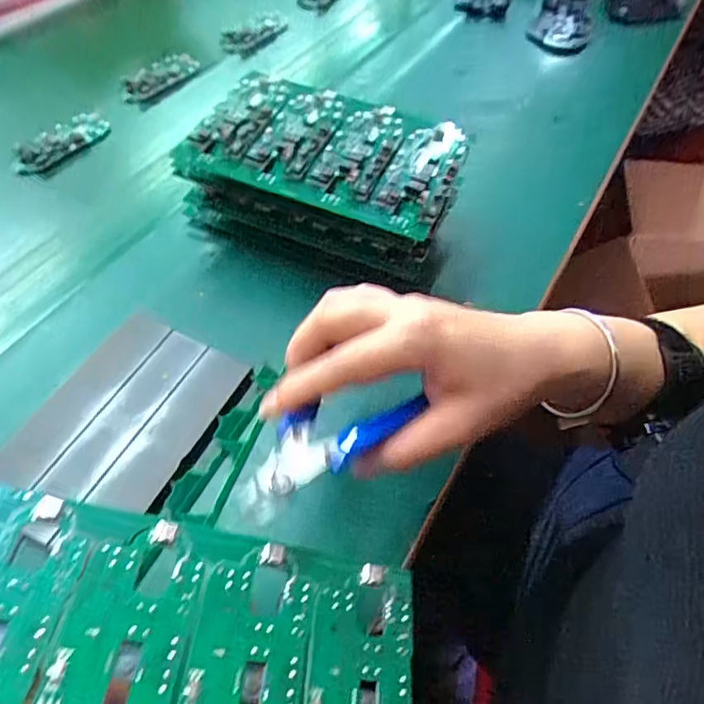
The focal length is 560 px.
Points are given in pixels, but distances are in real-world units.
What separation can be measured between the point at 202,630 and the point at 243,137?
0.307 metres

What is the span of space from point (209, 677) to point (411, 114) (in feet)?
2.583

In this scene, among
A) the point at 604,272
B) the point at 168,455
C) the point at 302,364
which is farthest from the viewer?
the point at 604,272

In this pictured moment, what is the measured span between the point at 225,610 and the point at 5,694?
79 mm

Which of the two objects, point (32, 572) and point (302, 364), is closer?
point (32, 572)

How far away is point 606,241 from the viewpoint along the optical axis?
102.7 cm

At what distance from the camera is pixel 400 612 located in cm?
26.1

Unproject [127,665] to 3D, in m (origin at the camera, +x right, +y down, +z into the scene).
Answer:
(-0.084, 0.118, 0.209)

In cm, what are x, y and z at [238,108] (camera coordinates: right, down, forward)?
(-8.1, -17.4, 39.8)

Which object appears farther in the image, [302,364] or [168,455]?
[168,455]

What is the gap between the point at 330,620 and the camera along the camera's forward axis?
0.245m

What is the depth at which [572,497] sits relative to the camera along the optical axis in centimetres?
49.4

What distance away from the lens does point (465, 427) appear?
0.857 feet

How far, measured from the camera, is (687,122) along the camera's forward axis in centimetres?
103.6

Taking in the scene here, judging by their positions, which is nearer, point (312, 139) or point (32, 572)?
point (32, 572)

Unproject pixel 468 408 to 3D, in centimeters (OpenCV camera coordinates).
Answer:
(5.5, 2.6, 26.1)

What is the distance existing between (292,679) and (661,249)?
1.052m

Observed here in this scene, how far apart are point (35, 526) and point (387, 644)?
15.8cm

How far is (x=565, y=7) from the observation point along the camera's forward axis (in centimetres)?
75.9

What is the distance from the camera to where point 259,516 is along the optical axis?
237 millimetres

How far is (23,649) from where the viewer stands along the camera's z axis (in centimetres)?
20.2

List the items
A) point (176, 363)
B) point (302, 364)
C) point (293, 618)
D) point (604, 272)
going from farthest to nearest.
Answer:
point (604, 272) > point (176, 363) > point (302, 364) > point (293, 618)

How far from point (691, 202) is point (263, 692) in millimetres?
1119
